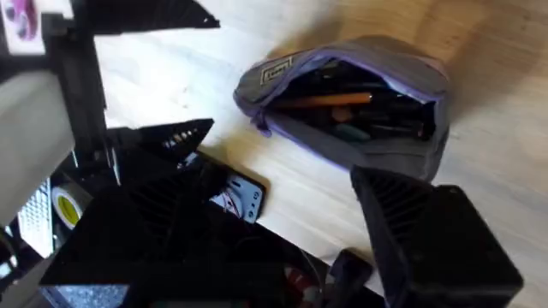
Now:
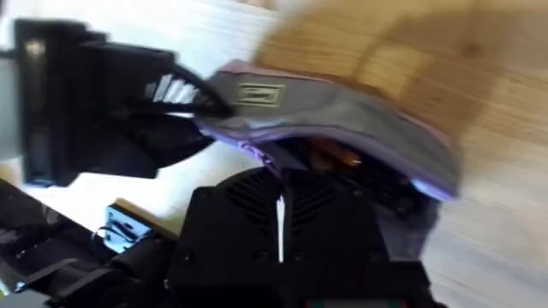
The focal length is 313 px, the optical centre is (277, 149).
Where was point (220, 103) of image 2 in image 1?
moved
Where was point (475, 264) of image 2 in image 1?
[482, 188]
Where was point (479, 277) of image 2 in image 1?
[484, 200]
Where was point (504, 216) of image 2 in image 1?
[511, 145]
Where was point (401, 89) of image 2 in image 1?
[423, 29]
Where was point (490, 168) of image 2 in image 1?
[501, 100]
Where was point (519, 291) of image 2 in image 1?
[519, 211]
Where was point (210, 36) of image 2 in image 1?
out of view
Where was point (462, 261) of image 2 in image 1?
[470, 186]
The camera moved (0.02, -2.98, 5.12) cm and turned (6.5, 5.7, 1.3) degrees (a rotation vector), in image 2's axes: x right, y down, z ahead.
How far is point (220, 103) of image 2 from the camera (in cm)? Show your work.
In image 1: it moved, so can't triangulate
Depth by eye ≈ 21.7 cm
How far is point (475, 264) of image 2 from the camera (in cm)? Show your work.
In image 1: (482, 188)
Lens distortion: small
Without the rotation = (482, 188) rotated by (-6.5, -5.7, -1.3) degrees = (445, 217)
Parallax in y = 217 − 264 = -47 px
Pixels from centre = 217 − 149 = 68 px
Depth = (focal length × move down − pixels from centre × move ahead) / parallax = (313 × (-2.98) − 68 × 5.12) / (-47) = (-932.74 − 348.16) / (-47) = -1280.9 / (-47) = 27.3 cm
